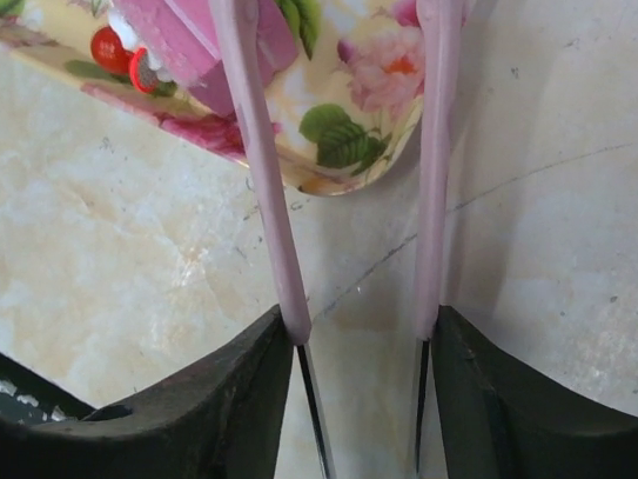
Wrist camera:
Need depth of the pink slice near (161, 7) from the camera. [m] 0.143 m.
Need depth of the surface at (188, 343) from the camera. [m] 0.175 m.
Need depth of the surface at (421, 318) from the camera. [m] 0.146 m.
Need depth of the surface at (38, 224) from the camera. [m] 0.194 m.
Need depth of the surface at (367, 46) from the camera. [m] 0.157 m.
Need depth of the surface at (472, 72) from the camera. [m] 0.150 m.
How far is the pink slice near (161, 7) to the surface at (282, 397)? [m] 0.109 m.
